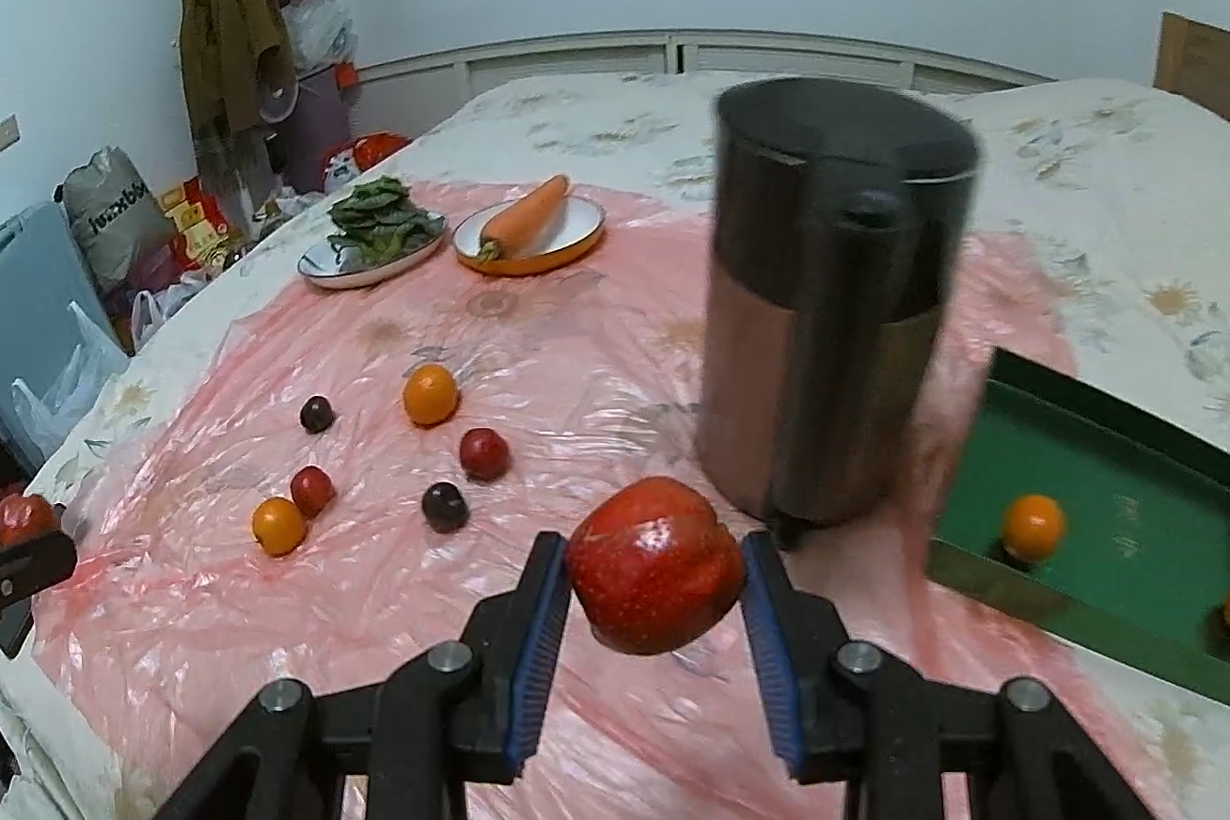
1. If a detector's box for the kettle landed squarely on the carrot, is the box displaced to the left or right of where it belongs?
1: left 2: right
1: left
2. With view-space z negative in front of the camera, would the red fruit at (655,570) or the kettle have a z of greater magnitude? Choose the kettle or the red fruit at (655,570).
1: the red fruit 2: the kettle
2: the kettle
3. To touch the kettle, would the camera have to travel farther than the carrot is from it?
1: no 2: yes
1: no
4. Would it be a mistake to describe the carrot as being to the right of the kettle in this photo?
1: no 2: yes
2: yes
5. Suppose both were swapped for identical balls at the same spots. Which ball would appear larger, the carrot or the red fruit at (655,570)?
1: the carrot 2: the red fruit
2: the red fruit
